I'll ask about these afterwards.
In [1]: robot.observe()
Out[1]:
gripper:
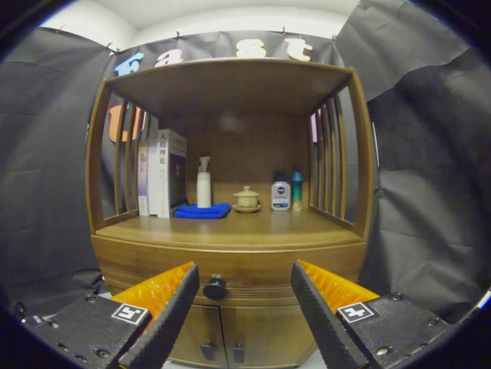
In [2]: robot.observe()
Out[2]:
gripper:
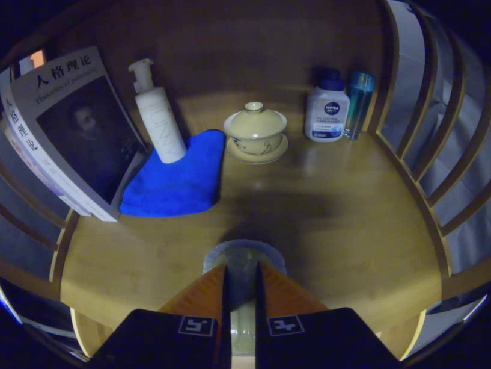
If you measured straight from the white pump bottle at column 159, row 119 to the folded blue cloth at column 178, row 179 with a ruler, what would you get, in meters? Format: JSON {"value_m": 0.099}
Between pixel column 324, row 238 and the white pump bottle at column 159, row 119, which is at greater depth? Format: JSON {"value": "white pump bottle at column 159, row 119"}
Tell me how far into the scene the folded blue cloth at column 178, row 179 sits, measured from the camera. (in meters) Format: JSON {"value_m": 0.247}
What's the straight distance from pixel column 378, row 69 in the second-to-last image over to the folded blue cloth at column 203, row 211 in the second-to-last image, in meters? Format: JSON {"value_m": 1.059}
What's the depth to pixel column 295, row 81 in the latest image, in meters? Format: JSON {"value_m": 0.239}
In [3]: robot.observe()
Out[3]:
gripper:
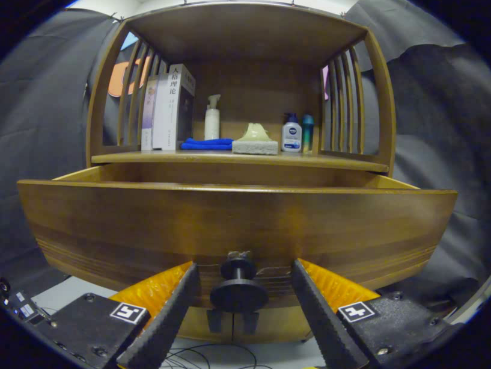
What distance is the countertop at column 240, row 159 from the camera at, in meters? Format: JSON {"value_m": 0.276}
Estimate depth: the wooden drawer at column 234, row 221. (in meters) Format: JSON {"value_m": 0.133}
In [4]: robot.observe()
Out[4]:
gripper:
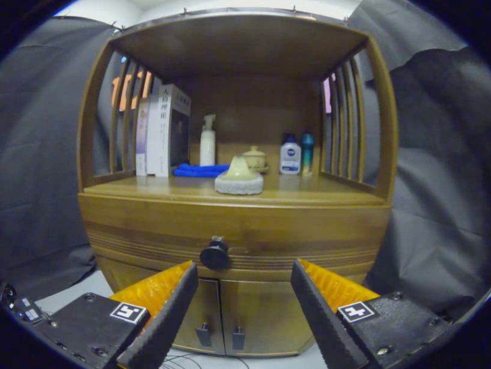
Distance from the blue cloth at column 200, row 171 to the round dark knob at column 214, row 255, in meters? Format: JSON {"value_m": 0.285}
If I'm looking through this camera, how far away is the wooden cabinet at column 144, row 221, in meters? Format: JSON {"value_m": 0.266}
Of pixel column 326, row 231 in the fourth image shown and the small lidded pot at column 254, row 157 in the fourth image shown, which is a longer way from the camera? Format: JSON {"value": "small lidded pot at column 254, row 157 in the fourth image shown"}
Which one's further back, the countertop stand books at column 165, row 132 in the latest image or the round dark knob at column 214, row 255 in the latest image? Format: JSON {"value": "countertop stand books"}
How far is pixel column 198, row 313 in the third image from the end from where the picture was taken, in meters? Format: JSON {"value_m": 0.071}
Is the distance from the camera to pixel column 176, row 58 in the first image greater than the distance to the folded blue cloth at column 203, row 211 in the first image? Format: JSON {"value": true}
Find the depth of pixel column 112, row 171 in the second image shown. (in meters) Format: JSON {"value_m": 0.235}
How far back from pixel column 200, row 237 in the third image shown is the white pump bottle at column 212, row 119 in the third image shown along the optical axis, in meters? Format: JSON {"value_m": 0.416}
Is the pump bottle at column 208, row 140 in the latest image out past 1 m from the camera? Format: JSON {"value": false}
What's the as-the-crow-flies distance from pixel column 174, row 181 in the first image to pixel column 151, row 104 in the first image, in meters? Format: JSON {"value_m": 0.274}
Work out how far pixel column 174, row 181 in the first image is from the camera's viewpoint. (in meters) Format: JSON {"value_m": 0.538}
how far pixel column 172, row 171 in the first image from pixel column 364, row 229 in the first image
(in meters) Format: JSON {"value_m": 0.491}
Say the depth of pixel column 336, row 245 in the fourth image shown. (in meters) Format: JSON {"value_m": 0.262}
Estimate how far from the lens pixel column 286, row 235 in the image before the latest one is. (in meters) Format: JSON {"value_m": 0.137}
